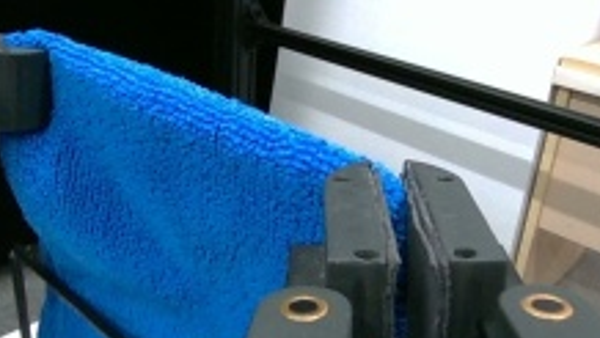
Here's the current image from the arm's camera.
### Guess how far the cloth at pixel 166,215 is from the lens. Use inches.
The depth is 6.6 inches.

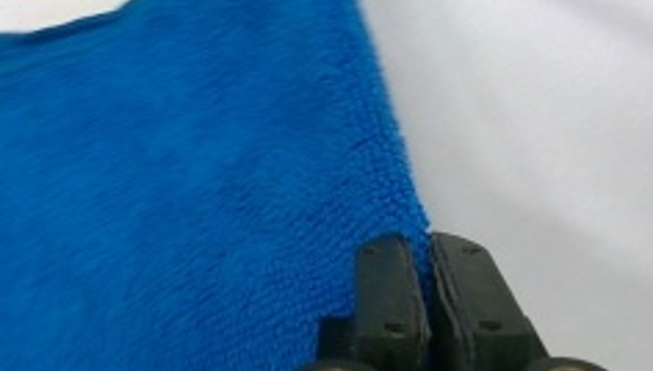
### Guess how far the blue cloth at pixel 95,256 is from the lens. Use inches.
The depth is 6.5 inches.

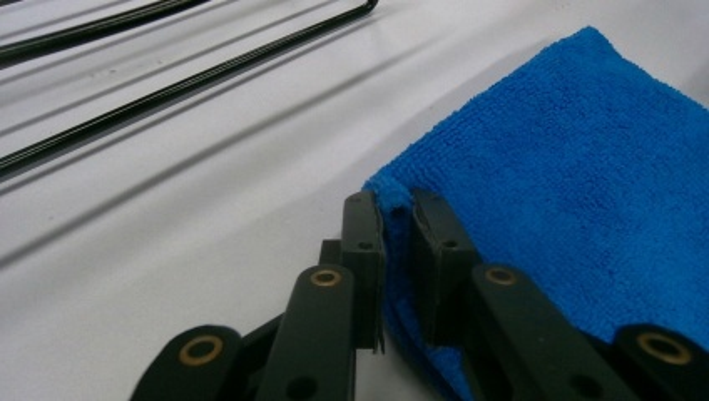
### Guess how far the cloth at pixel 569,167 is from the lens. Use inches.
The depth is 4.5 inches.

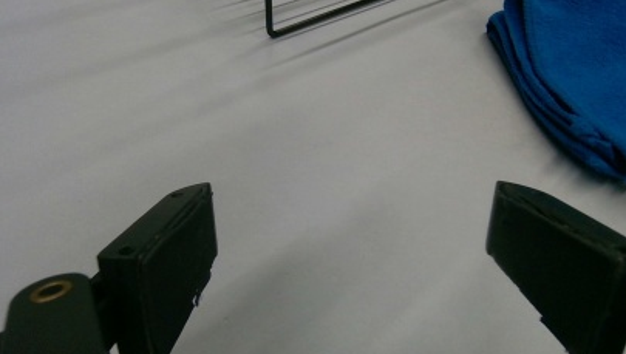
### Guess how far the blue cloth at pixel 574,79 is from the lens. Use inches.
The depth is 8.4 inches.

